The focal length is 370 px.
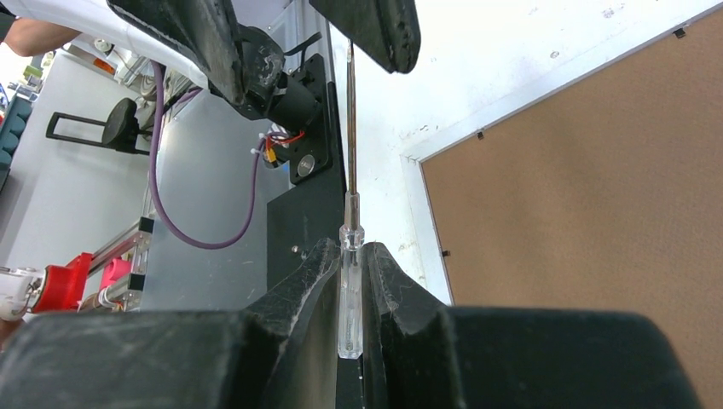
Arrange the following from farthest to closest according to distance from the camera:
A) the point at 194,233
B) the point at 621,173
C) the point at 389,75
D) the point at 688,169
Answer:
the point at 194,233 > the point at 389,75 > the point at 621,173 > the point at 688,169

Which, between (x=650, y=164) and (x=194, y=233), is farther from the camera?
(x=194, y=233)

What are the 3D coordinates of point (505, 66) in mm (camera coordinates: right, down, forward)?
(135, -127, 339)

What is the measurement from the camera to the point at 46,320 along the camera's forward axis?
0.032 m

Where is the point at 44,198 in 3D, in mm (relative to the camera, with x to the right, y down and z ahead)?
(-1723, -33, 2005)

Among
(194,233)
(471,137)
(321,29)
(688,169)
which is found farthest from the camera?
(194,233)

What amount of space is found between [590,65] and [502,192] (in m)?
0.110

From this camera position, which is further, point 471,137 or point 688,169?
point 471,137

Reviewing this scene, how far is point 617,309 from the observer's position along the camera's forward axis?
0.707 ft

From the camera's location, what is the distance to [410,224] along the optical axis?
351 millimetres

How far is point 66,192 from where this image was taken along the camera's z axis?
6.821 ft

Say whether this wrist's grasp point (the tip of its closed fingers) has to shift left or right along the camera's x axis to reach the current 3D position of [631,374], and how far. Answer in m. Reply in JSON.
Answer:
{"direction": "right", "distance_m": 0.025}

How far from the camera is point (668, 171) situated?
220 millimetres

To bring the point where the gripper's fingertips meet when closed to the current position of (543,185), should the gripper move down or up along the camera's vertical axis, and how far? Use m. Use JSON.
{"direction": "up", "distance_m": 0.032}

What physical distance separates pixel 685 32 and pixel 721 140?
0.078m

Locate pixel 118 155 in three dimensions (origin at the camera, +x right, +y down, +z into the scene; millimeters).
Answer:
(-1535, -311, 2347)

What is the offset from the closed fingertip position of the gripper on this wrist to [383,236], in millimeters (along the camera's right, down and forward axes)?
(27, 14, 220)

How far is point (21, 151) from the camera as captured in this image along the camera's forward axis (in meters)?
2.029

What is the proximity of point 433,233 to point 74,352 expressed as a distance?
29.0cm

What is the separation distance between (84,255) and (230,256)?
2.055ft

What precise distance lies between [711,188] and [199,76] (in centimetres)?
45.5

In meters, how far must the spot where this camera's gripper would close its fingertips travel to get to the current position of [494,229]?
0.167

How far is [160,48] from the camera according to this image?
39.1 cm

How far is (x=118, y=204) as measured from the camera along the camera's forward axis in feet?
7.348

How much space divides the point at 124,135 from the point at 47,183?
49.3 centimetres

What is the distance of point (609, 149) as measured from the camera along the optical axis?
0.800 ft

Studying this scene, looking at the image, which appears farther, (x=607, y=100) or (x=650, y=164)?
(x=607, y=100)
